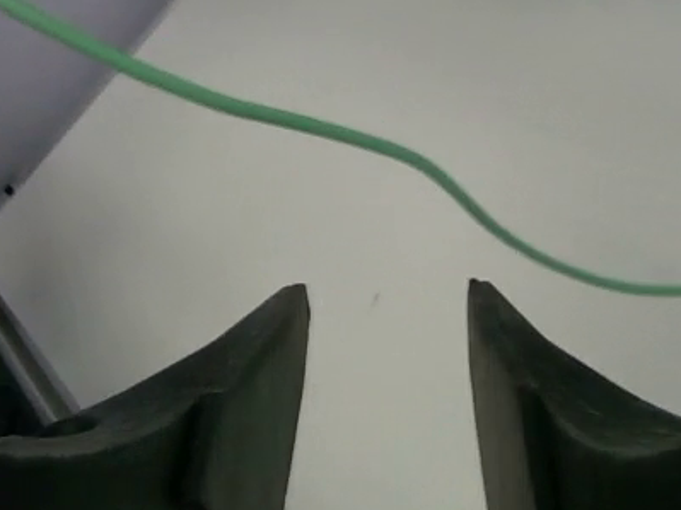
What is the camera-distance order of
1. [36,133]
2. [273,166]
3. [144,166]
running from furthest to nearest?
[36,133] → [144,166] → [273,166]

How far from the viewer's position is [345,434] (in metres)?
0.398

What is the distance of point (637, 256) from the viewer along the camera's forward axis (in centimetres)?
35.1

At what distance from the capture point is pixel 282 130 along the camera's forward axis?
53.6 cm

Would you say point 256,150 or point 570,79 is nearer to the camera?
point 570,79

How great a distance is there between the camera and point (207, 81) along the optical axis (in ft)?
2.016

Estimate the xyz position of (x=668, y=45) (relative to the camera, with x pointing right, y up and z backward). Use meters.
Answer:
(0.204, 0.131, -0.394)

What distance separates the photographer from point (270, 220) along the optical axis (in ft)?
1.644

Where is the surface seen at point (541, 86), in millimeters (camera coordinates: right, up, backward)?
(133, 112, -430)

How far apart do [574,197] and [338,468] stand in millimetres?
207

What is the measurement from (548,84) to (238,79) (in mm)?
284

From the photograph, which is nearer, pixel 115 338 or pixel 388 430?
pixel 388 430

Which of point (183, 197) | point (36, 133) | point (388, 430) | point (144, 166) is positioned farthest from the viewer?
point (36, 133)

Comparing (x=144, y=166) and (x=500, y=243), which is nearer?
(x=500, y=243)

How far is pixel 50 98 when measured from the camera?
74.7cm

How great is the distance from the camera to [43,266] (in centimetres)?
61.5

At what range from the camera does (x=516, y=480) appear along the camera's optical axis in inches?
2.94

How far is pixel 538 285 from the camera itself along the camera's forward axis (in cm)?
37.4

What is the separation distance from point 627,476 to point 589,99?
404 mm

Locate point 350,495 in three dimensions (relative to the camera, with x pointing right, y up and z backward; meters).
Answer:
(0.006, -0.132, -0.381)

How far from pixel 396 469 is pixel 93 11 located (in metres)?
0.598

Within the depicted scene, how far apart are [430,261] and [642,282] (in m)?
0.127

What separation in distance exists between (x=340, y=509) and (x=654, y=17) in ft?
1.167
